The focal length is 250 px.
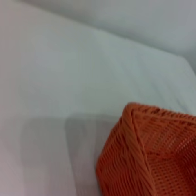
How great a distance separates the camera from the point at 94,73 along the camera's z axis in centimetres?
44.5

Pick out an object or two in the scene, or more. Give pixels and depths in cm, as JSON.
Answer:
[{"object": "orange basket", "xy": [161, 155], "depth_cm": 42.8}]

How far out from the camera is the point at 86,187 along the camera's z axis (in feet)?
1.05

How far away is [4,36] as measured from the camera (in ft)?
1.17

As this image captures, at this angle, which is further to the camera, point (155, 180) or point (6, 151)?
point (155, 180)

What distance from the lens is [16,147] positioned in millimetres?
283

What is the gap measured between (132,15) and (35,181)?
0.41m

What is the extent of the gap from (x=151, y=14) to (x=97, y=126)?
1.029ft

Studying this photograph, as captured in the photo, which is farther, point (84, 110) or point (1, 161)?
point (84, 110)

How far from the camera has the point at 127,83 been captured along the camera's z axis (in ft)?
1.64

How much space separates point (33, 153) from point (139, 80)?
1.024ft

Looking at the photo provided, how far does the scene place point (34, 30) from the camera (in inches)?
15.86

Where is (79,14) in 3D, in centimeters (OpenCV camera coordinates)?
(-3.6, -16.2, 48.6)

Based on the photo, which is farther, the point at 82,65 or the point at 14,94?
the point at 82,65

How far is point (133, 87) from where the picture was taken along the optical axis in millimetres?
508

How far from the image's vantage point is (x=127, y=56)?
0.56 meters

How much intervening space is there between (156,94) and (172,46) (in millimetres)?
238

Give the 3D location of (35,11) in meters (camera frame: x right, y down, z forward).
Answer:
(-0.107, -0.148, 0.428)
